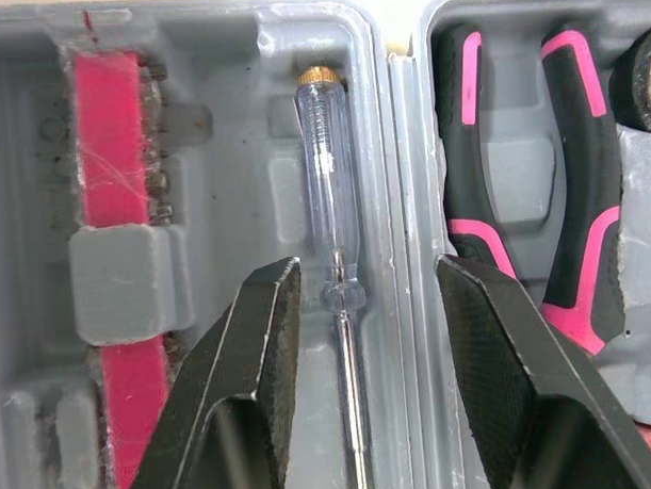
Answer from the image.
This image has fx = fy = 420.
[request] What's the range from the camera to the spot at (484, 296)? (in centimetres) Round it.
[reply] 7 cm
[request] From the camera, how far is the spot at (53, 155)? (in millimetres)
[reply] 120 mm
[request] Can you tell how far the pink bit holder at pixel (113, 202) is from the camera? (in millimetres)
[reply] 110 mm
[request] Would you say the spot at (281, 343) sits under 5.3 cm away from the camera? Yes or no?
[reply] no
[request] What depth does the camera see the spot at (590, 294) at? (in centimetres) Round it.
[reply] 12 cm
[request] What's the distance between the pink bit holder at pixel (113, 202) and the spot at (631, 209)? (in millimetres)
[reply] 154 mm
